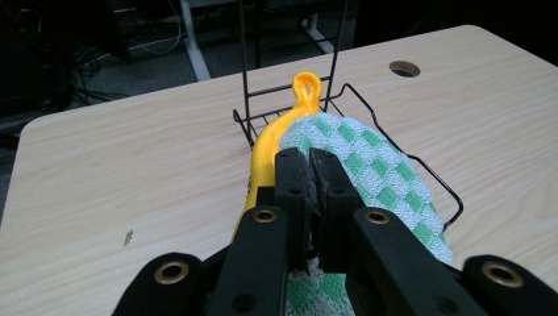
lens-to-checked fabric seen at (369, 173) distance: 5 inches
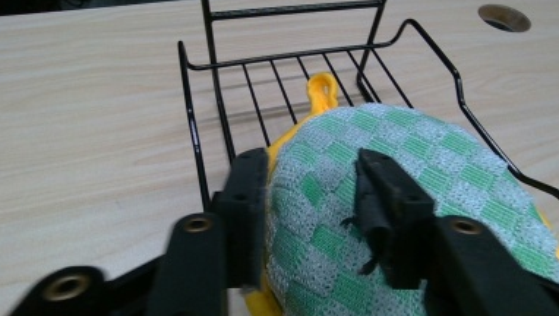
lens-to-spot at pixel (482, 73) distance: 10 inches
